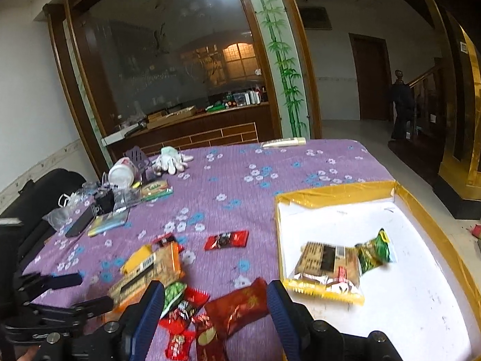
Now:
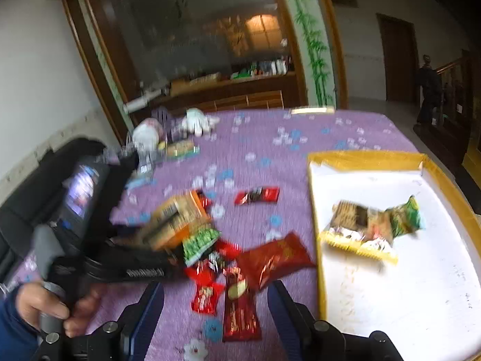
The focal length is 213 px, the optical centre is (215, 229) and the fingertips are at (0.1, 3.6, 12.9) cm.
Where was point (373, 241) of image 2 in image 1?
[338, 284]
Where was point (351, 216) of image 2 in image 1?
[317, 259]
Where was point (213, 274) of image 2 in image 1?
[185, 322]
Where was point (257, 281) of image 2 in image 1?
[225, 328]
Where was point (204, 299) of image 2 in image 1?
[177, 347]
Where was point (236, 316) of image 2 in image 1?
out of view
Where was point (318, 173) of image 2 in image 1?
[286, 213]
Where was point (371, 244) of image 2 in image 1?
[335, 288]
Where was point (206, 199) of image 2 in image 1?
[178, 245]
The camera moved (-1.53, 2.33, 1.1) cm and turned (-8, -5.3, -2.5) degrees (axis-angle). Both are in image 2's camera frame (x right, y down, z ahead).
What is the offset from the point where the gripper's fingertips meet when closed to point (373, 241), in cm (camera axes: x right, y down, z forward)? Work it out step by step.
Match in image 1: (338, 284)
Lens distortion: too large to triangulate
Estimated depth: about 15.6 cm
Right of the camera: about 14.5 cm
Down from the camera: about 1.1 cm
From the fingertips = (right, down, depth) - fingertips = (14.5, 1.1, 15.6) - (0.1, 3.6, 12.9) = (14.4, -2.5, 2.7) cm
Between the fingers? no
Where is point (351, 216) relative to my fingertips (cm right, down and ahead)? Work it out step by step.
Match in image 1: (317, 259)
Lens distortion: too large to triangulate
Estimated depth: about 19.2 cm
Right of the camera: about 14.4 cm
Down from the camera: about -1.3 cm
From the fingertips = (right, down, depth) - fingertips = (14.4, -1.3, 19.2) - (0.1, 3.6, 12.9) = (14.3, -4.9, 6.3) cm
Between the fingers? no
